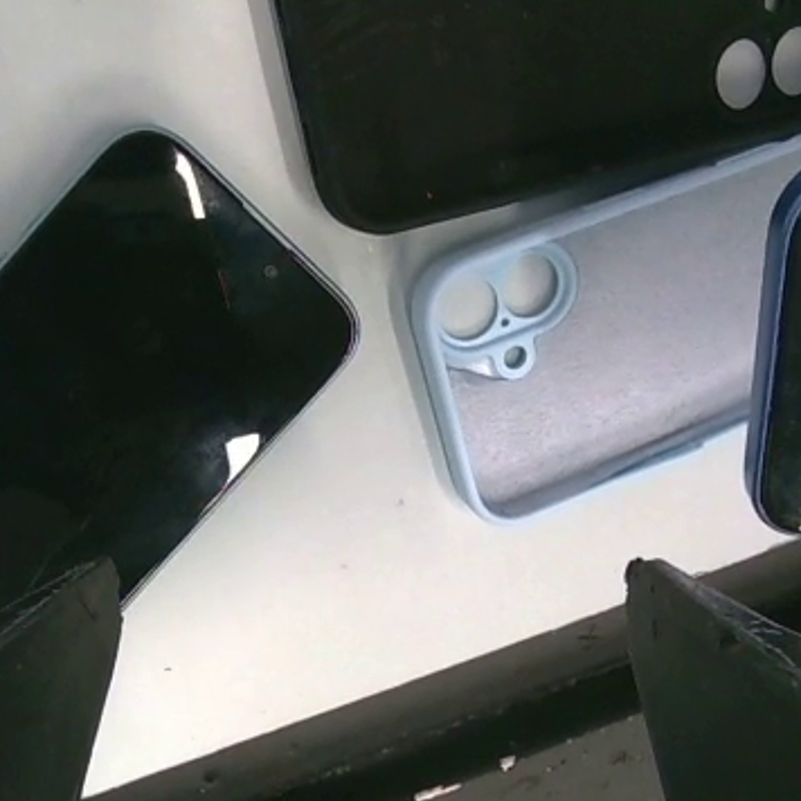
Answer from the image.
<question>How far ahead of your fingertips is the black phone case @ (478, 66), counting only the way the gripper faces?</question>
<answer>~4.7 inches.</answer>
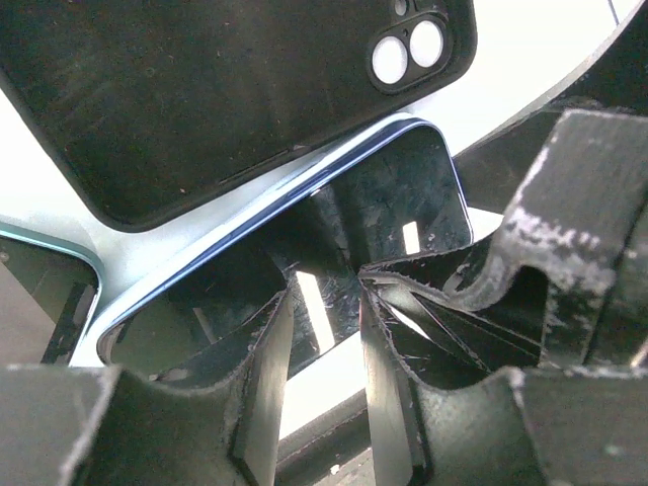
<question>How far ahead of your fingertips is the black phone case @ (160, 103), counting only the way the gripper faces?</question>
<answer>~1.3 inches.</answer>
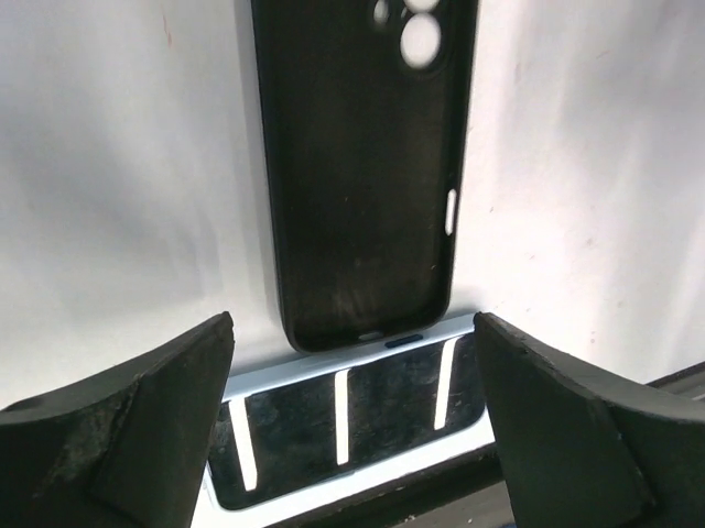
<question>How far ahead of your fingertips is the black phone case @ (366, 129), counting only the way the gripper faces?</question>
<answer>~2.2 inches.</answer>
